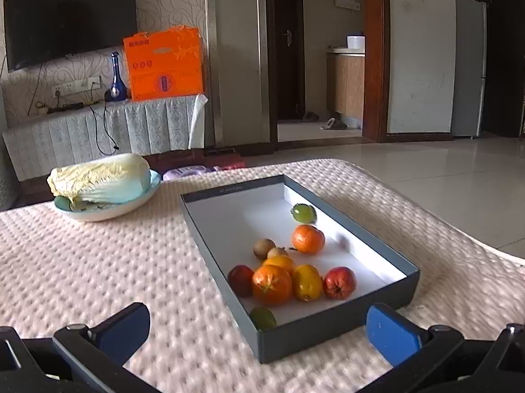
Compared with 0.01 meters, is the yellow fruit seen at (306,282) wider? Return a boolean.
true
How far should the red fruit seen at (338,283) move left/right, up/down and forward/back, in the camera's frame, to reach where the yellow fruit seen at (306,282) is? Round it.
0.03 meters left; 0.00 meters up; 0.00 meters forward
